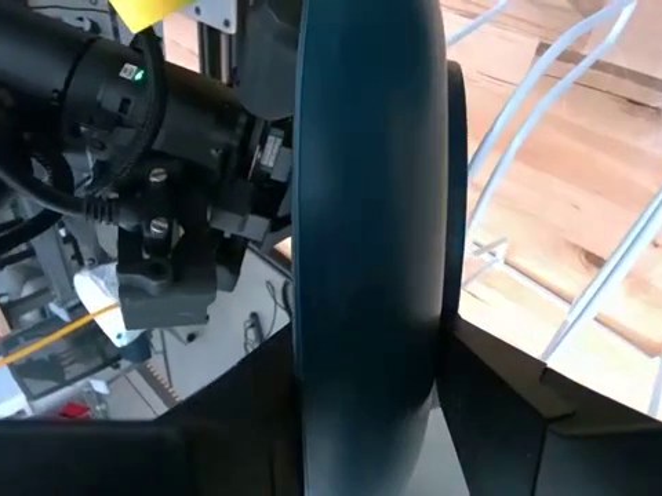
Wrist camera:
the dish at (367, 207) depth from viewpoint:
7.4 cm.
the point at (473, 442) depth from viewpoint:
8.5 cm.
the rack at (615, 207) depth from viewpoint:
33.3 cm.
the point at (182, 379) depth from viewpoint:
414.9 cm.
